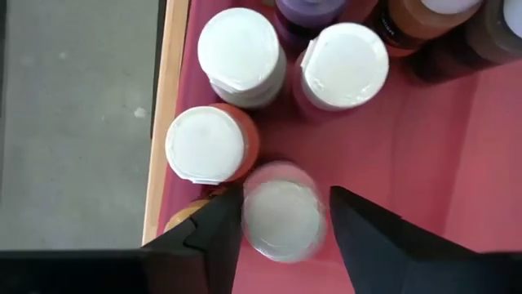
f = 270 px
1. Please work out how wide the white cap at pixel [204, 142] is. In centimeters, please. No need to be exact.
3
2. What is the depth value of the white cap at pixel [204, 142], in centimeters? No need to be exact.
9
